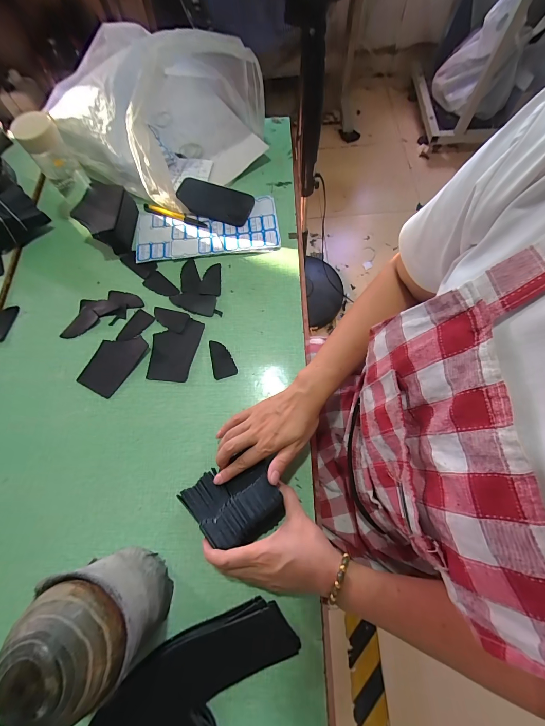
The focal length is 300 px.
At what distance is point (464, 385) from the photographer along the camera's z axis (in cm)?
19.8

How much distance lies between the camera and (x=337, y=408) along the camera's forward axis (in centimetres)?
46.3

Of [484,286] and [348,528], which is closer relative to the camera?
[484,286]

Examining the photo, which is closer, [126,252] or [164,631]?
[164,631]

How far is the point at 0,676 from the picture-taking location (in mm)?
217

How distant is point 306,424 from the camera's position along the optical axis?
1.229 feet

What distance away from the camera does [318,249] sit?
145.5cm

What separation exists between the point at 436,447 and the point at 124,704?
416mm

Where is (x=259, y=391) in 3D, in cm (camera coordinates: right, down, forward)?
(-2.0, 4.3, 45.4)

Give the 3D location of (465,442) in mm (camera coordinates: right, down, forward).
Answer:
(129, 54, 200)

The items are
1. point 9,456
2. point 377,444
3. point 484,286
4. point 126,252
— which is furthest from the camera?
point 126,252

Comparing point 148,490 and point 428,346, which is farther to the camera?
point 148,490

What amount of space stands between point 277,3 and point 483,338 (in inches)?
30.90

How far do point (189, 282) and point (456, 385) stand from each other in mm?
444

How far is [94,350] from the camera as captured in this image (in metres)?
0.487

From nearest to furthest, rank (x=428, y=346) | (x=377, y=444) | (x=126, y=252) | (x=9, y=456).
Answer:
(x=428, y=346) → (x=377, y=444) → (x=9, y=456) → (x=126, y=252)

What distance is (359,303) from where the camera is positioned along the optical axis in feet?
1.318

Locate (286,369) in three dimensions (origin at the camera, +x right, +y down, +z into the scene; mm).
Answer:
(21, 10, 464)

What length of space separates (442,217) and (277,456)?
304 millimetres

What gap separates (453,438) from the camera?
209 mm

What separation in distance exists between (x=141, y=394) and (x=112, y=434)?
0.068 metres

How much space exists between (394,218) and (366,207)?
149 millimetres

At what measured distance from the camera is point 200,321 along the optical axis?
49.6cm
